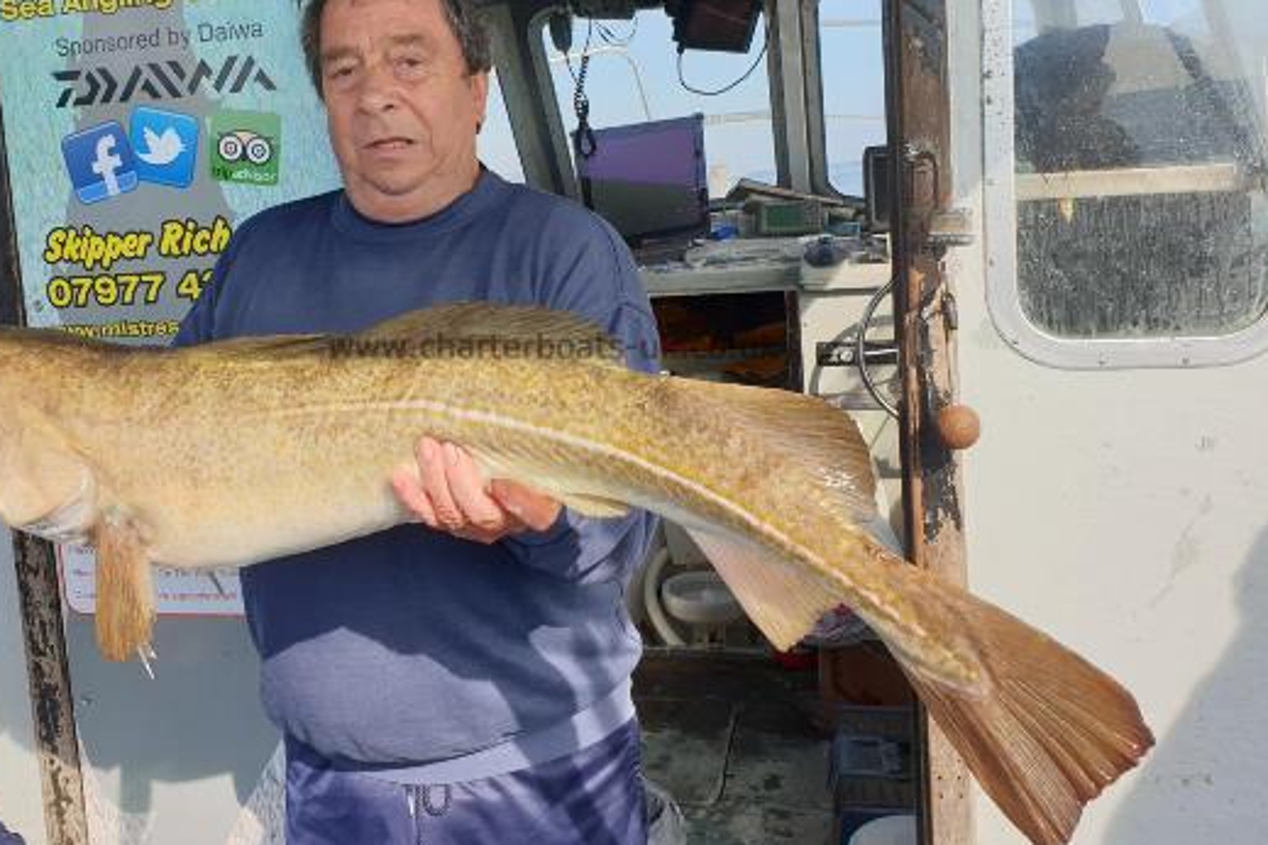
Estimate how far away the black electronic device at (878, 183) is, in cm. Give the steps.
Edge pixels: (875, 145), (878, 232)
Physical size ~ 24.8 cm
Apparent size = sqrt((878 - 875)**2 + (232 - 145)**2) = 87 px
Focal length ~ 1100 px
Distance from the camera = focal length * physical size / apparent size = 1100 * 24.8 / 87 = 313.6 cm
